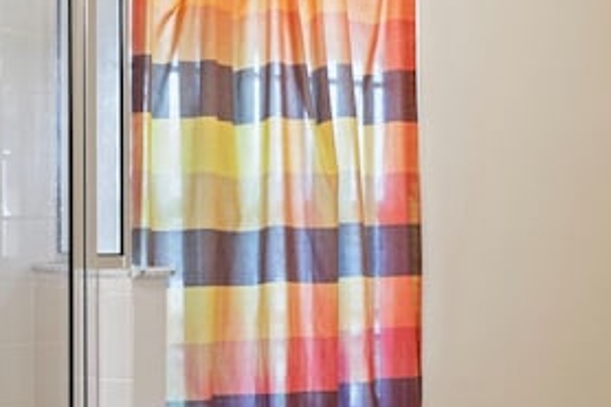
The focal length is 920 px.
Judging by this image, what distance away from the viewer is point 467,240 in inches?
112

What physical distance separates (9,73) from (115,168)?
0.31 m

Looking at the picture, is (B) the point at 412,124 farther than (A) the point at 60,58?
Yes

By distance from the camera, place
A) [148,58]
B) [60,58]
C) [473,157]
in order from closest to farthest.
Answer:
[60,58] → [148,58] → [473,157]

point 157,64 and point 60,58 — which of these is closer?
point 60,58

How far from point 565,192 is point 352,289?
0.88 metres

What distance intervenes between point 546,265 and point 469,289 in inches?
12.0

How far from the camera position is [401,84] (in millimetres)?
2640

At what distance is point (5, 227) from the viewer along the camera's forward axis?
192 centimetres

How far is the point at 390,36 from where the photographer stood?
266 centimetres

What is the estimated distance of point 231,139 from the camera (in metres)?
2.45

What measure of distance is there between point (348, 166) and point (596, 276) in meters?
1.02

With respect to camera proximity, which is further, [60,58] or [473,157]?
[473,157]

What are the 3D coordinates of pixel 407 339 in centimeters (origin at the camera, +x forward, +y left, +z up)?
(262, -29, -39)

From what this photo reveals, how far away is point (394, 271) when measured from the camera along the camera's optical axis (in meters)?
2.62

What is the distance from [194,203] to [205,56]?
0.39 m

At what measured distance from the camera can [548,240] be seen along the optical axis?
2968mm

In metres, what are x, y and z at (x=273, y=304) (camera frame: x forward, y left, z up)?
(2.45, 0.09, -0.27)

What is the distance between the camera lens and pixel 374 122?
2646mm

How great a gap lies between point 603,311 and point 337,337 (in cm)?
105

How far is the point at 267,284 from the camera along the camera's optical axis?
96.2 inches

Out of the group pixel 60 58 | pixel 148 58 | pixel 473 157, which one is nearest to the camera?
pixel 60 58

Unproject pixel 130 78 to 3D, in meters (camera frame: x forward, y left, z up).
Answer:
(2.19, 0.41, 0.29)
